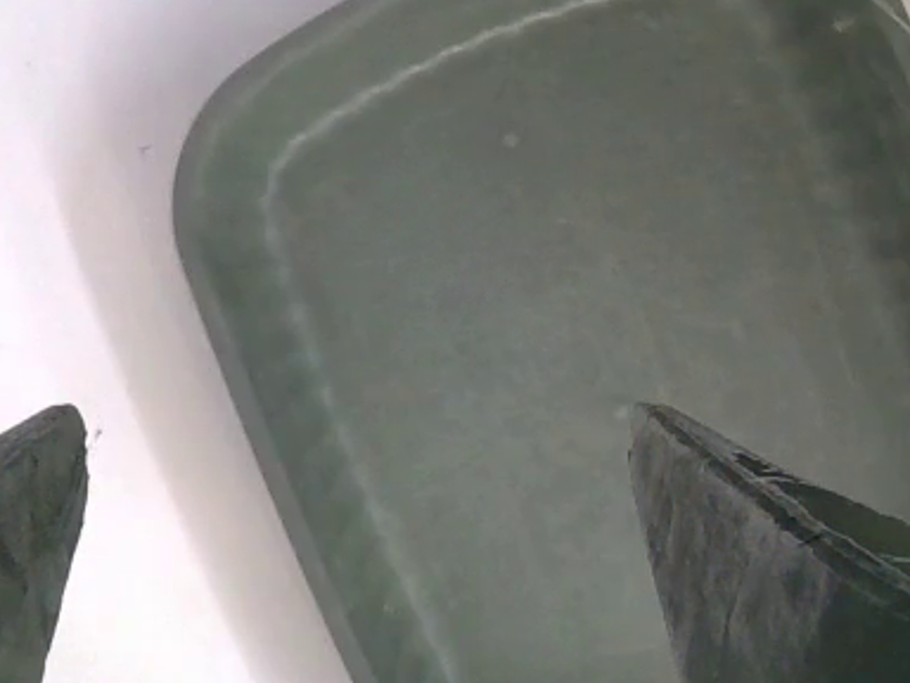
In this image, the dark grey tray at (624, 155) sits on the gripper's right.
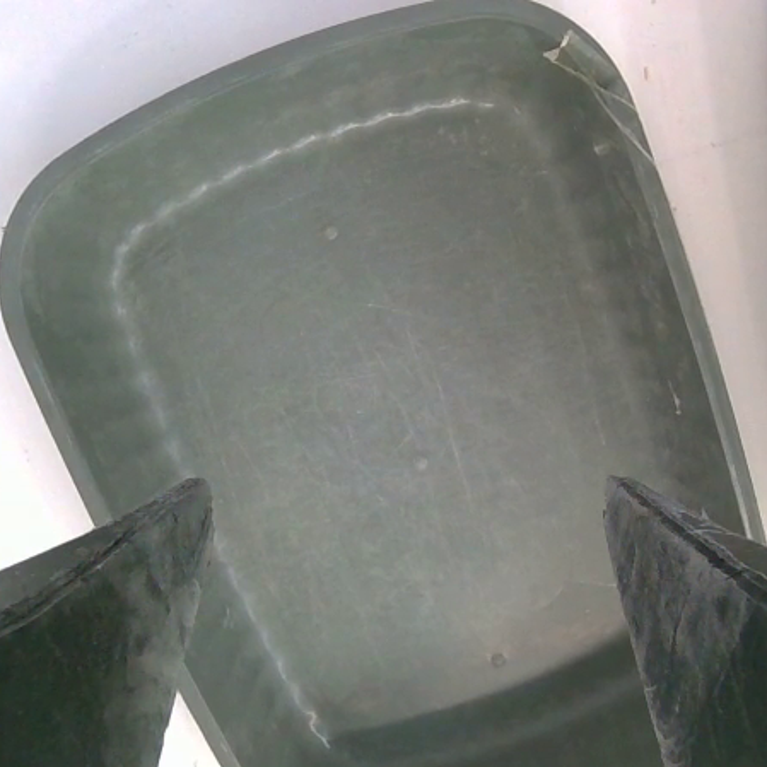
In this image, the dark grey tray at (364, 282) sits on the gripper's left.
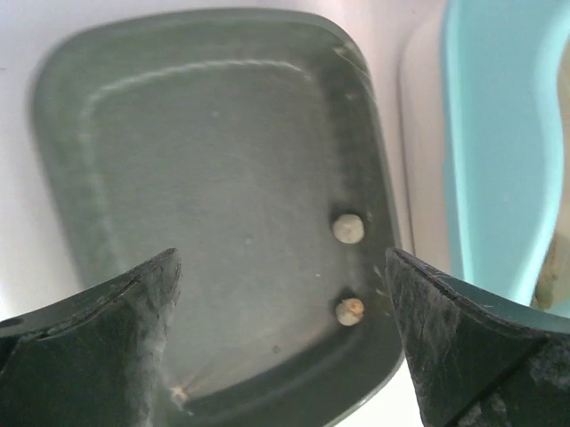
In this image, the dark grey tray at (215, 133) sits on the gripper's left.
